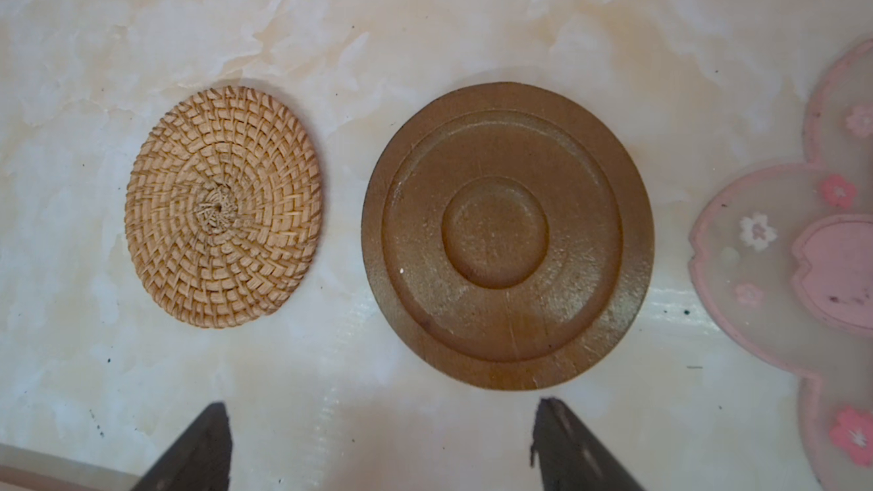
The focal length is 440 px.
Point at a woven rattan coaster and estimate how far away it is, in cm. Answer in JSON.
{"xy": [224, 193], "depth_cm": 21.2}
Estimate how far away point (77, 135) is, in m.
0.247
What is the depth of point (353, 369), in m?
0.189
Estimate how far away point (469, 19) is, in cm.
19.7
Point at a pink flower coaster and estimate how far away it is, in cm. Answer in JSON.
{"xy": [852, 258], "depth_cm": 14.9}
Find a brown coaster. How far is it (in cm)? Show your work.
Position in the image: (505, 206)
Opposite edges: (361, 236), (653, 236)
Size in pixels = 653 - 361 = 292 px
Physical size: about 10.9 cm
Distance from the camera = focal length * physical size / size in pixels = 440 * 10.9 / 292 = 16.4 cm
